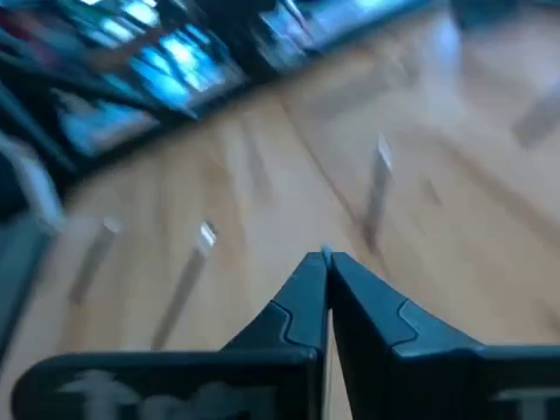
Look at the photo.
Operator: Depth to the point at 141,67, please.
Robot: about 58.0 centimetres
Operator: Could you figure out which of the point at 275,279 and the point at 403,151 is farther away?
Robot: the point at 403,151
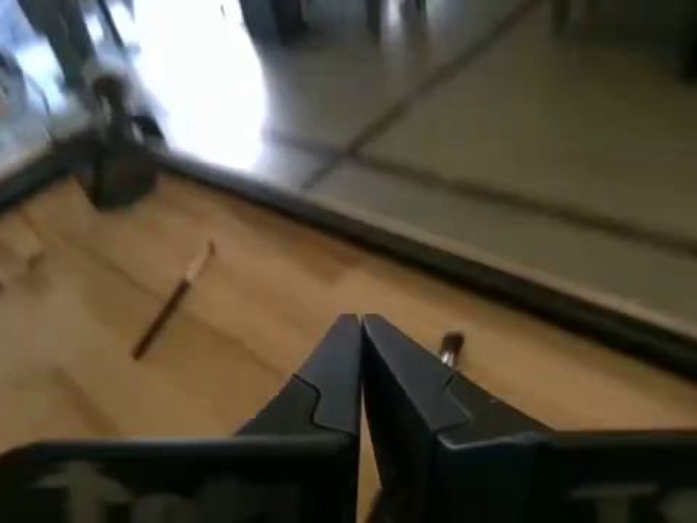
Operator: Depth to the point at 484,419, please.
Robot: about 6.3 centimetres
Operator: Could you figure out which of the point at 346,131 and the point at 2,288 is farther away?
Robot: the point at 346,131
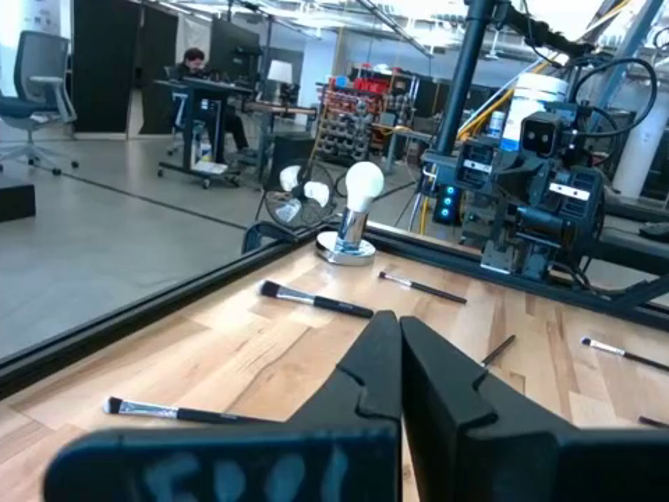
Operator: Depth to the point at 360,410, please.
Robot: about 6.1 centimetres
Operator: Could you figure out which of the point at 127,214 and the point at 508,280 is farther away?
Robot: the point at 127,214
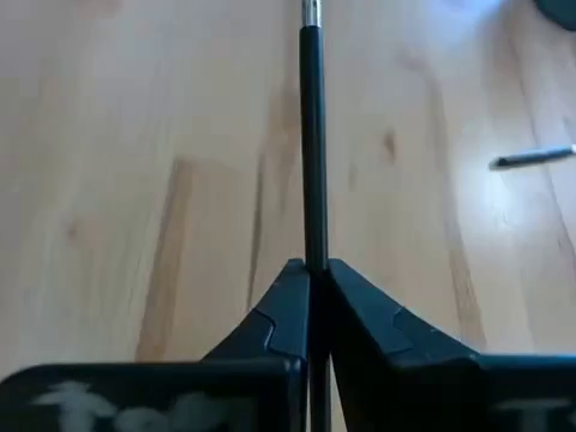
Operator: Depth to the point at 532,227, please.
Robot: about 27.1 centimetres
